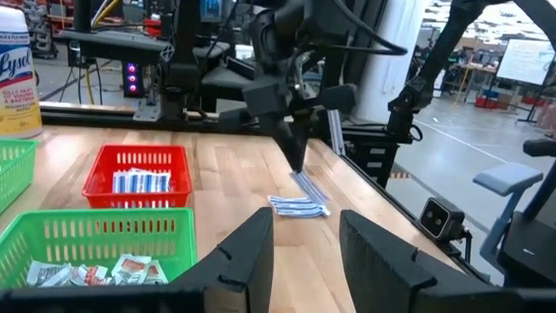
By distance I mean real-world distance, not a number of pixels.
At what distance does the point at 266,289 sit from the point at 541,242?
1019 millimetres

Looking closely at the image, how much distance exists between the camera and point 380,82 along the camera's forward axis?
328.6 cm

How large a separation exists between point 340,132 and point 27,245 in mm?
597

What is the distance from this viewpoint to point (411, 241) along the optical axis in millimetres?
425

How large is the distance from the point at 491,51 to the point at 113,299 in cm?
472.0

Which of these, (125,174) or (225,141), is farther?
(225,141)

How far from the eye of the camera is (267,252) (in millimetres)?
84

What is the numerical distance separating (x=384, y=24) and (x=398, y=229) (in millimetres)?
3191

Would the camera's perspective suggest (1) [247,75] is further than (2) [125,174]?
Yes

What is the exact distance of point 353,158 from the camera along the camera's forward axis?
0.801 meters

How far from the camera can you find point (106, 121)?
667mm

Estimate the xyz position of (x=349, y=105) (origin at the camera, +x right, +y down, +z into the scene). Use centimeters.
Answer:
(9.2, -6.5, 41.2)

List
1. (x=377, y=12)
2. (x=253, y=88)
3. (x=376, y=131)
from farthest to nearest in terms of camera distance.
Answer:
(x=377, y=12)
(x=376, y=131)
(x=253, y=88)

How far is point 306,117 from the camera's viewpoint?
1.396ft

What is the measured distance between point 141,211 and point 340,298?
0.218m

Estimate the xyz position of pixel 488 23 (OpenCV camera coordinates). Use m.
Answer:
(2.448, -1.548, 3.712)

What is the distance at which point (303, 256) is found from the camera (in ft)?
1.240

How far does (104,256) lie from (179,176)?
0.150 m

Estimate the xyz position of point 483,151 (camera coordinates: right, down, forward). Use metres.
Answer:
(1.981, -0.052, 3.048)

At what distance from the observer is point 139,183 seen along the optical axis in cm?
41.5

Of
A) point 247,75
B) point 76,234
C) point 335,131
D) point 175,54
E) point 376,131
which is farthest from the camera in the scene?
point 247,75

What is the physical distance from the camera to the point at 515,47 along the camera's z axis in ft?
11.408

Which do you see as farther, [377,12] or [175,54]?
[377,12]
